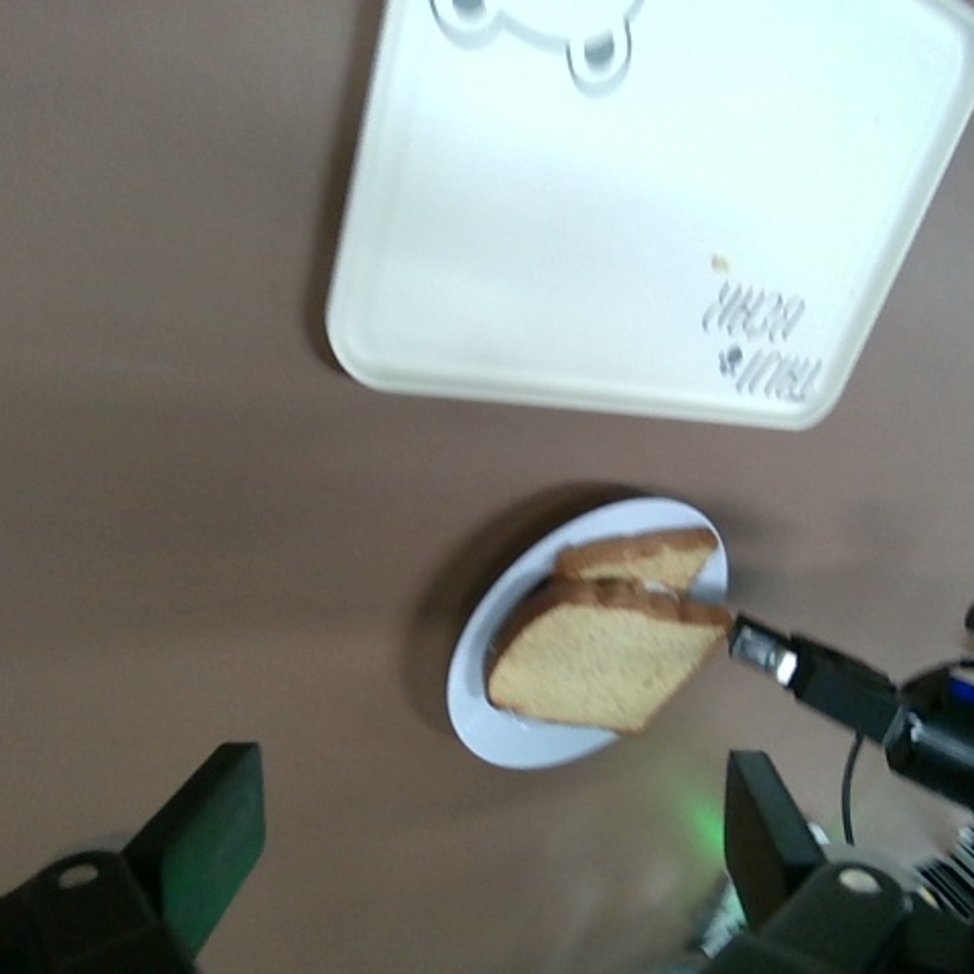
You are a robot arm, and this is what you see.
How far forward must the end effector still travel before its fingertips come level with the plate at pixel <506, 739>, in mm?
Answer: About 365 millimetres.
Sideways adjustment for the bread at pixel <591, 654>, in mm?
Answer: Right 37 millimetres.
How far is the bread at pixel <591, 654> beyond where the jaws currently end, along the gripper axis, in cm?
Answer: About 31.1 centimetres.
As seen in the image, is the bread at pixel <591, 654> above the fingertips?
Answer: Yes.
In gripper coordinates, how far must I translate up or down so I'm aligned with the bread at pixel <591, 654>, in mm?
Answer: Down 62 millimetres.
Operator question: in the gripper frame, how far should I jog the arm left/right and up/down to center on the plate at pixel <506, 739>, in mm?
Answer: Left 18 millimetres / down 138 millimetres.
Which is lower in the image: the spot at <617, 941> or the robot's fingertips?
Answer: The spot at <617, 941>.
